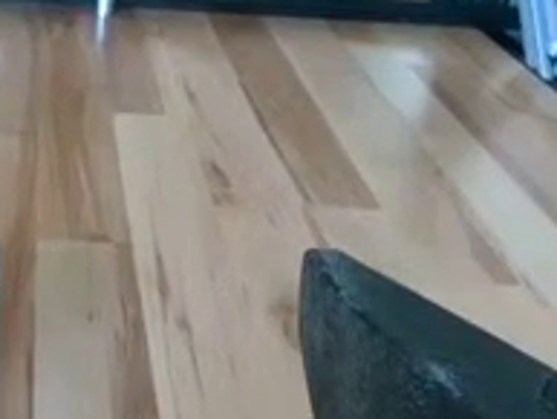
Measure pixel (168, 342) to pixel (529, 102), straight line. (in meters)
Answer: ~0.383 m
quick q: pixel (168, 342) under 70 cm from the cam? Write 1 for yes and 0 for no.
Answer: 1
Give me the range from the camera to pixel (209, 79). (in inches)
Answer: ~24.3 in
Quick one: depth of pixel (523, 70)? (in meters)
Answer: ~0.723 m
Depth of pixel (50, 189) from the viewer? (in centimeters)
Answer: ~45.6 cm
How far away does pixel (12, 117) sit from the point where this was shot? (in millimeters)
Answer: ~521 mm
